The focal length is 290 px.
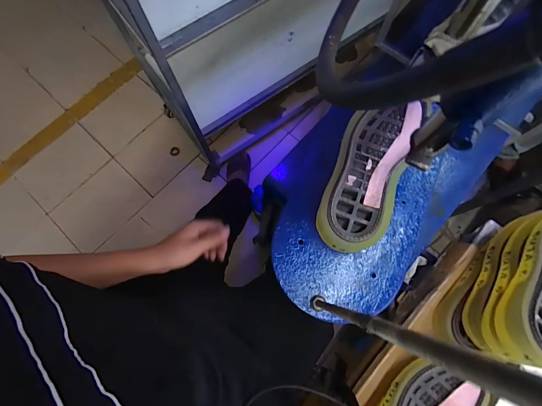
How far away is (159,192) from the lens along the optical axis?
1402 millimetres

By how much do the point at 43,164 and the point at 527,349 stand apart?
1787 millimetres

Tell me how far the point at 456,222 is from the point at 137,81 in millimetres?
1649

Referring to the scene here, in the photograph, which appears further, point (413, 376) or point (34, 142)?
point (34, 142)

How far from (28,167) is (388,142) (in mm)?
1632

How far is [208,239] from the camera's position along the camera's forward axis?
495 mm

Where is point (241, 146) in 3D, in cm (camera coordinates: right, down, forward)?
(-13.6, -25.5, 132.0)

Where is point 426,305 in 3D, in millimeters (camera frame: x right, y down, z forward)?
(286, 189, 532)

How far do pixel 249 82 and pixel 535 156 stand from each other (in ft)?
2.960

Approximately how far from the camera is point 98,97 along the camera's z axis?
1476 millimetres

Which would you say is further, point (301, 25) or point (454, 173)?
point (301, 25)

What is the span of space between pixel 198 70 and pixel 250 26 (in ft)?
1.010

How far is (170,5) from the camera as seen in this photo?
1198mm

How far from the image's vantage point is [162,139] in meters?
1.431

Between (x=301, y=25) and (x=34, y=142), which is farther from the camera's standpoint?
(x=34, y=142)

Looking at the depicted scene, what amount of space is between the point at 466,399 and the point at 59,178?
1671 millimetres

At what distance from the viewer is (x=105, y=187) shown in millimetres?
1406

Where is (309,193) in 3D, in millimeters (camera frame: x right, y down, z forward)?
(61, -15, 455)

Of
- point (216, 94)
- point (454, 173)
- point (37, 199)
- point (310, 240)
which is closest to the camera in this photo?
point (310, 240)

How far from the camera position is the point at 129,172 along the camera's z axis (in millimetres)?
1426

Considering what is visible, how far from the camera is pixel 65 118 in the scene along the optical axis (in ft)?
4.724

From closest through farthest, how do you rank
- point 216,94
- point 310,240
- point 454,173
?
point 310,240
point 454,173
point 216,94

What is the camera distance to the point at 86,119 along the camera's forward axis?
1448 millimetres
